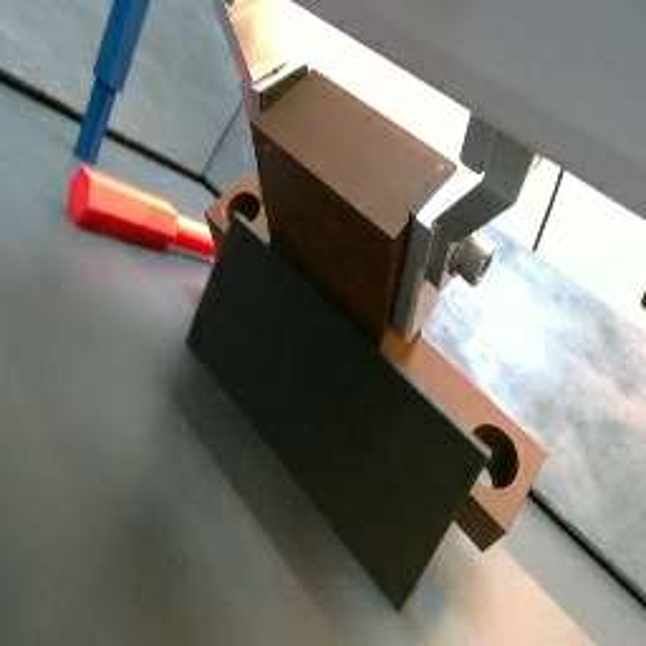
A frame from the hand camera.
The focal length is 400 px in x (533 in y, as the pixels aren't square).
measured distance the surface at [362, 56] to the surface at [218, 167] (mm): 275
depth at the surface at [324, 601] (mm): 112
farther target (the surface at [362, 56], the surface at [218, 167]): surface at [362, 56]
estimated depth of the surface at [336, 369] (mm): 140
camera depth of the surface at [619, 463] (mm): 320
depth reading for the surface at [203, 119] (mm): 500
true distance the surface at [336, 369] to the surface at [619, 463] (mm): 309
